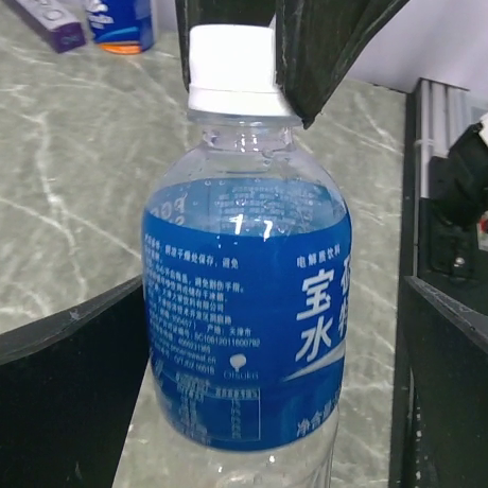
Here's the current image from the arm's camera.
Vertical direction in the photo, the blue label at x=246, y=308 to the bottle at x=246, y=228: up.
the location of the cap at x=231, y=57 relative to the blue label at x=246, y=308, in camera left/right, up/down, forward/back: 0.3 cm to the left, 5.9 cm up and 0.4 cm back
